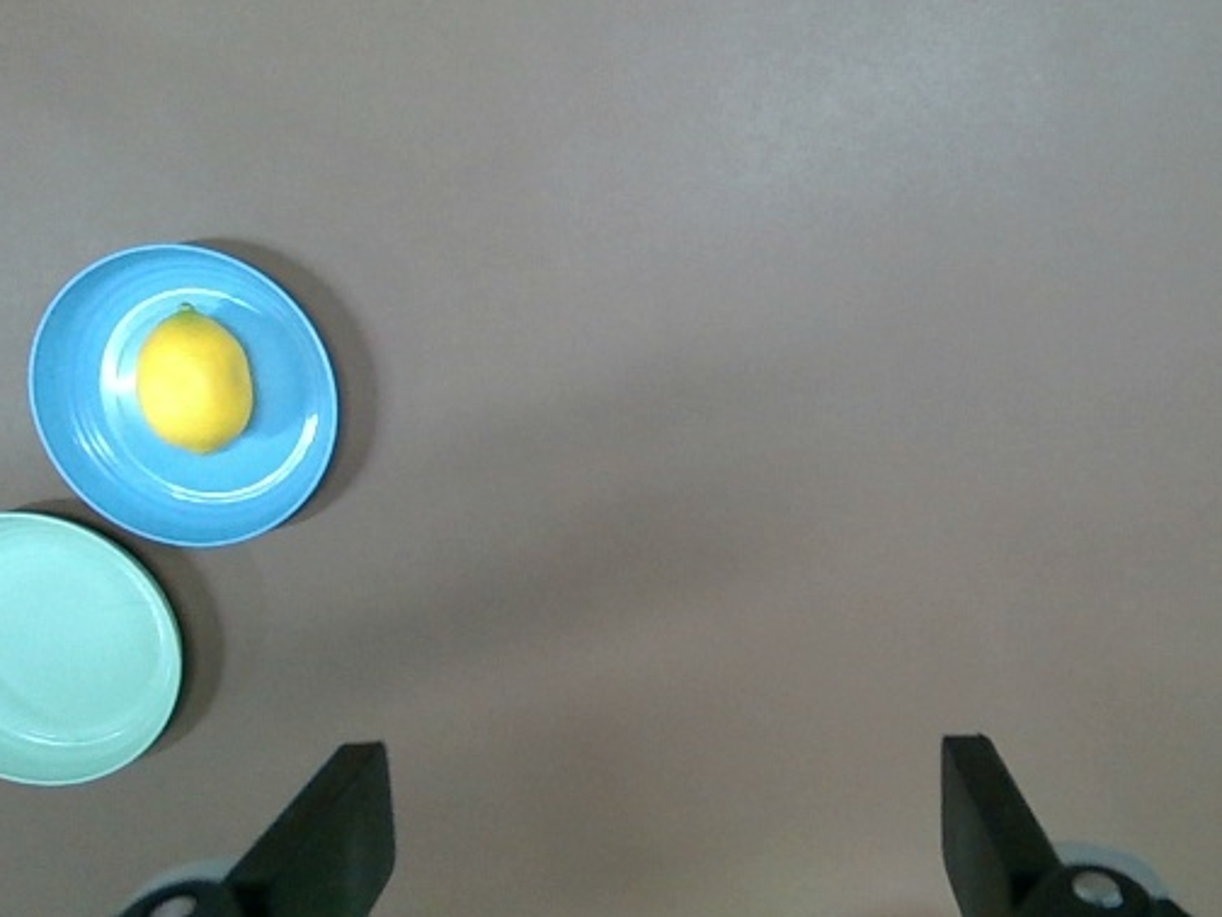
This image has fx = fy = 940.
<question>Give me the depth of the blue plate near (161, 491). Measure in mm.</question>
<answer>About 623 mm</answer>
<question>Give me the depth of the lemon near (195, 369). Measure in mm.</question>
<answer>About 558 mm</answer>
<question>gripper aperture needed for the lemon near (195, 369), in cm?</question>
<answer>About 6.8 cm</answer>
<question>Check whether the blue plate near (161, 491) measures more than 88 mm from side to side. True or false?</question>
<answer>True</answer>
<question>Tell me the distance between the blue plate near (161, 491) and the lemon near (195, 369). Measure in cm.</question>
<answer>About 11.8 cm</answer>
